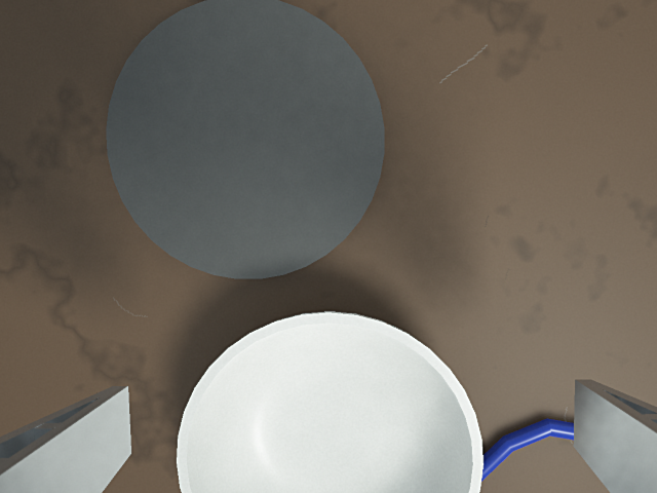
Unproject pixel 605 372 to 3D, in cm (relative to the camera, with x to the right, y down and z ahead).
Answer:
(9.3, 4.2, 18.7)

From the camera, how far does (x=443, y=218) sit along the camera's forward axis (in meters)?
0.18

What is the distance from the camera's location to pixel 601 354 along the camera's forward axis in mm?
186

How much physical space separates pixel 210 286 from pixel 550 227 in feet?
0.38

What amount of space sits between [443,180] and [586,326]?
6.9cm

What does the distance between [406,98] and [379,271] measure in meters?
0.06

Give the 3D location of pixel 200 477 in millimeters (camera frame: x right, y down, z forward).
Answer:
(-39, 71, 177)

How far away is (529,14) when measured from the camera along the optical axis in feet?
0.57

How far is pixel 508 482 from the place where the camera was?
0.19 meters

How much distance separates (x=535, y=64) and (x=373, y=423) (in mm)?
129

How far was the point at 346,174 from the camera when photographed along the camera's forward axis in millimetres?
180

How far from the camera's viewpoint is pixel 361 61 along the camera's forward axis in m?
0.18

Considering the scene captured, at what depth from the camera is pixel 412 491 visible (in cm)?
18.6

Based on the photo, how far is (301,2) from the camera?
17.9 cm

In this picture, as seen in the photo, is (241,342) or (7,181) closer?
(241,342)

